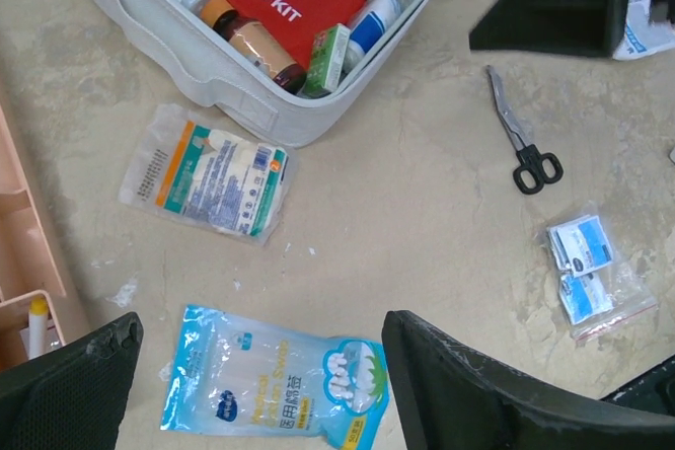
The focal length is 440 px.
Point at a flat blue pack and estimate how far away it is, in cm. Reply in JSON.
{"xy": [279, 380], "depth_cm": 33.7}
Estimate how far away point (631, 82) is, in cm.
52.3
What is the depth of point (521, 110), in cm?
47.2
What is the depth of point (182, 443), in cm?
32.5
